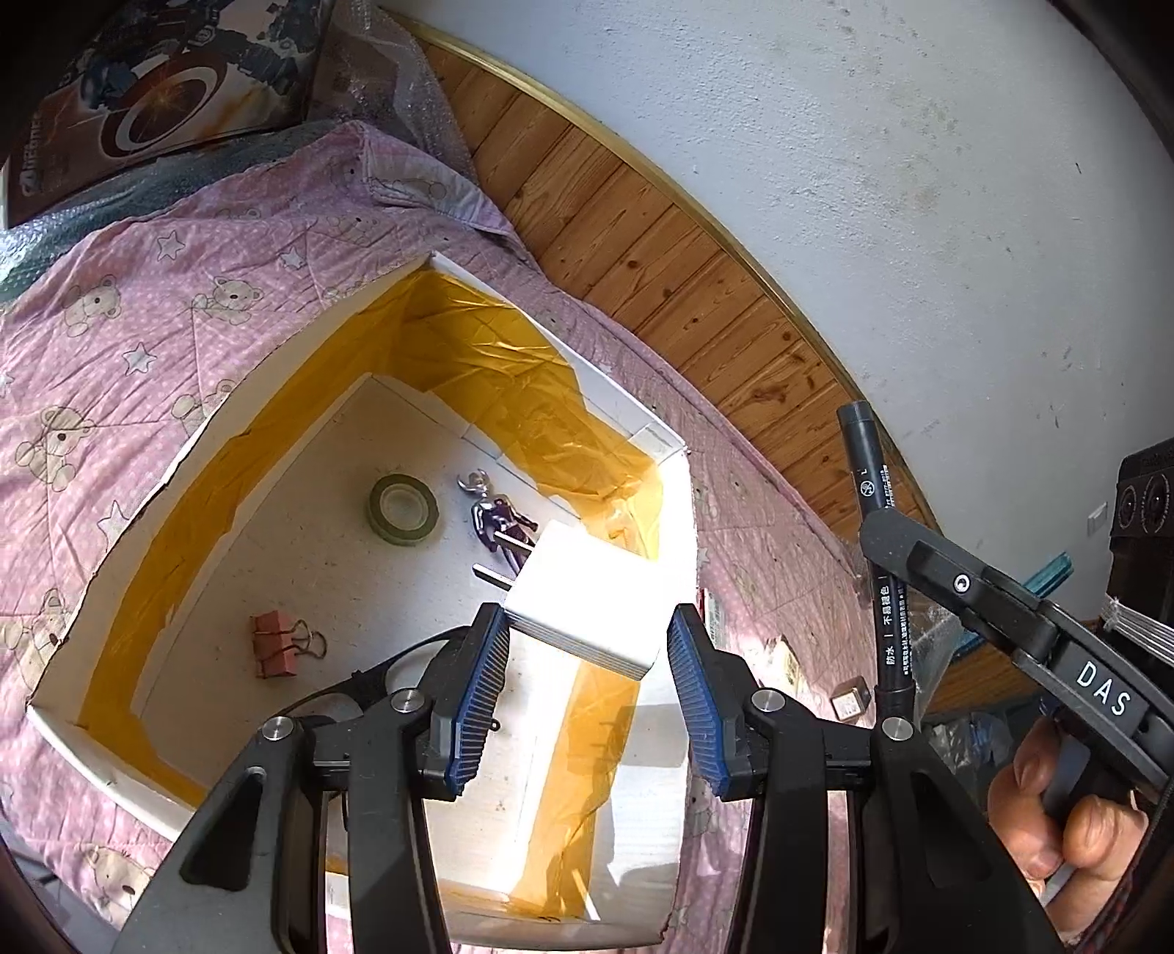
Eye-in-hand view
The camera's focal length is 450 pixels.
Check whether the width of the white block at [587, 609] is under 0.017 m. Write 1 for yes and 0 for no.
0
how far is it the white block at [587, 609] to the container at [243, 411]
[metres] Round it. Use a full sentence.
A straight line from the white block at [587, 609] to the container at [243, 411] would be 0.15 m long.
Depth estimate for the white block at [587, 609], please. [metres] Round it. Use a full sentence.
From where the picture was taken, the white block at [587, 609] is about 0.11 m away.
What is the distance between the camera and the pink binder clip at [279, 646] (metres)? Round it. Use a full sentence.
The pink binder clip at [279, 646] appears at a camera distance of 0.17 m.
